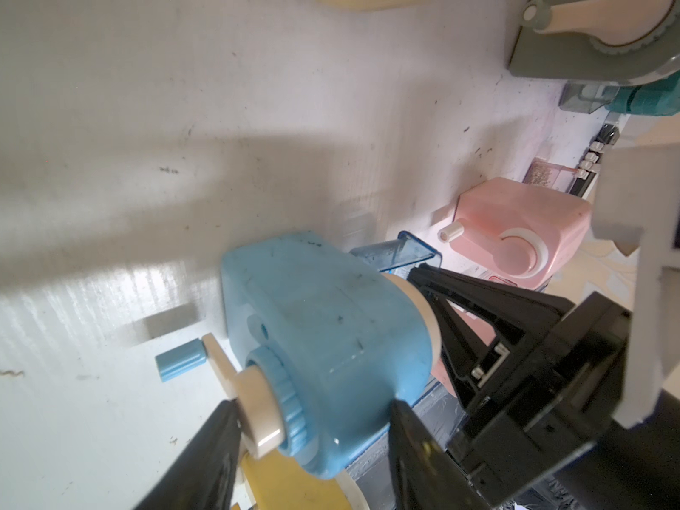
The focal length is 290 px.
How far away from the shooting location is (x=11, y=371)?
3.46 inches

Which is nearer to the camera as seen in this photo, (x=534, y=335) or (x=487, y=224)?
(x=534, y=335)

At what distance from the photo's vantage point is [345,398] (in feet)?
0.280

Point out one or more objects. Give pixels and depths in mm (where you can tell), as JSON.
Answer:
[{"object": "sharpener", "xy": [326, 335], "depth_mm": 91}, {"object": "tray", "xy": [401, 253]}]

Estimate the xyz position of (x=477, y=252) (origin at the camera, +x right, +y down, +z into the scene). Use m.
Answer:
(0.112, -0.002, 0.246)

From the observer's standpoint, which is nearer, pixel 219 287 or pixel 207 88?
pixel 207 88

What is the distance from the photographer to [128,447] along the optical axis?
0.134 m

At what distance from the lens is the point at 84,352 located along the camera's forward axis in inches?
4.01

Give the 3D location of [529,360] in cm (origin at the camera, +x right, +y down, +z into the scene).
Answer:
(8.8, 4.6, 14.3)

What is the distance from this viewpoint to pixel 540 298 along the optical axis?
0.157m

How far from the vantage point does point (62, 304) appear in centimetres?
9.1

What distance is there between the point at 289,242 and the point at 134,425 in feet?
0.375

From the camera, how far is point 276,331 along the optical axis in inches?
3.64

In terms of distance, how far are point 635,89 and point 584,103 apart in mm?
128

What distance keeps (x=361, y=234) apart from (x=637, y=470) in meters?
0.150

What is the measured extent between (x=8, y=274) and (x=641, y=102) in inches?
21.86

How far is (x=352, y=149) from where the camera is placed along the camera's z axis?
14.7 cm

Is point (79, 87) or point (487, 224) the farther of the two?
point (487, 224)
